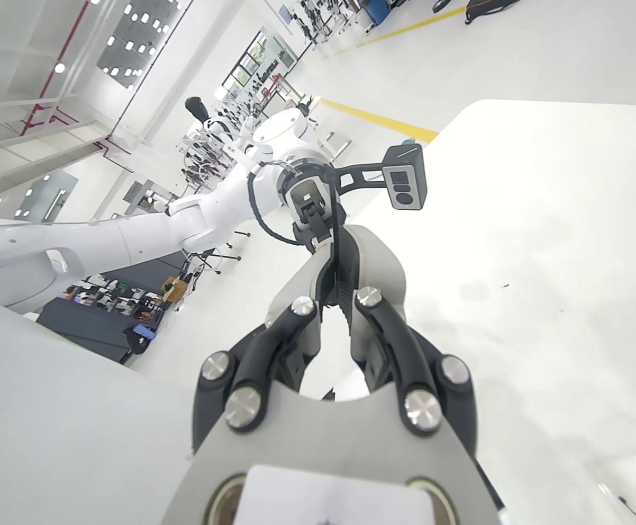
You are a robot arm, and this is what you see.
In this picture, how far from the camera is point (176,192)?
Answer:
Close to 654.3 centimetres.
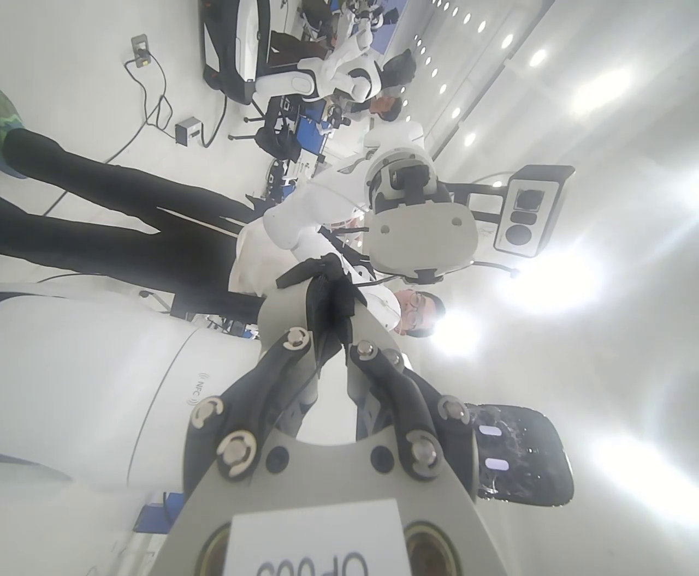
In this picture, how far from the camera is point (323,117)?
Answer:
Close to 322.8 centimetres.
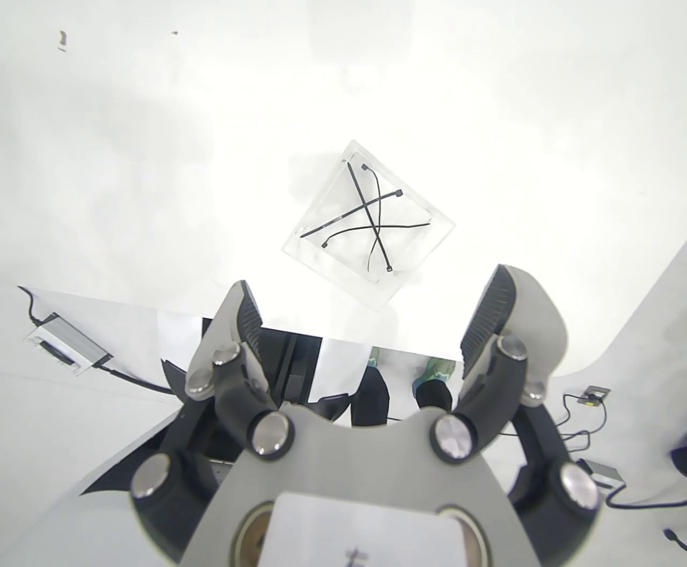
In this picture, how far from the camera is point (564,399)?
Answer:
Close to 122.7 centimetres.
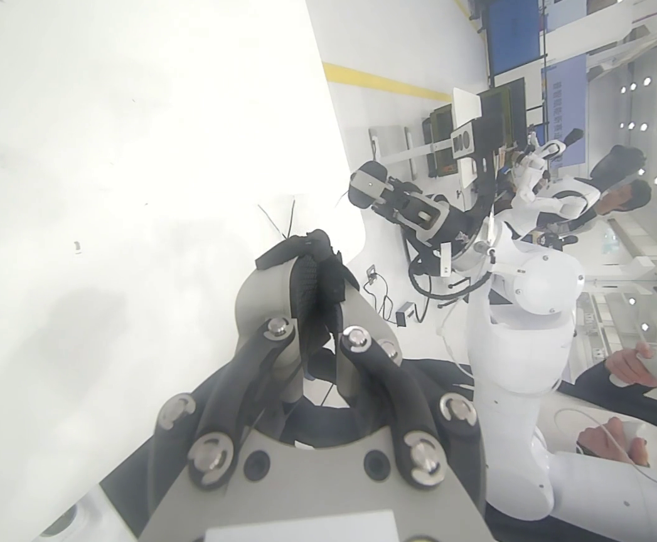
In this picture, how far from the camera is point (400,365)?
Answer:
Close to 8.7 centimetres.
